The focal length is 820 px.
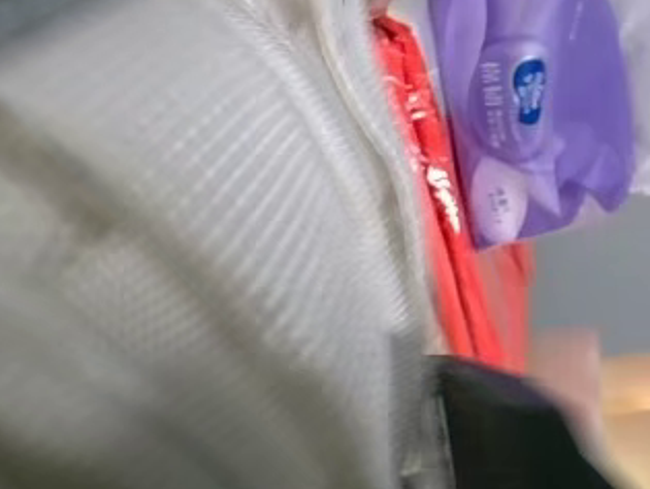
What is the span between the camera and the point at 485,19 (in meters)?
0.37

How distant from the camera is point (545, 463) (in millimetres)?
70

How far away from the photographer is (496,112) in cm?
36.9

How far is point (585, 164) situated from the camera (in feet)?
1.27

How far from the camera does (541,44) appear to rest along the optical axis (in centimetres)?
37.2

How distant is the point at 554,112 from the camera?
377mm

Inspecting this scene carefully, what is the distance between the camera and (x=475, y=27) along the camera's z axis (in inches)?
14.51

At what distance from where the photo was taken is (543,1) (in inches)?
14.66

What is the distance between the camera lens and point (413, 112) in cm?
34.4
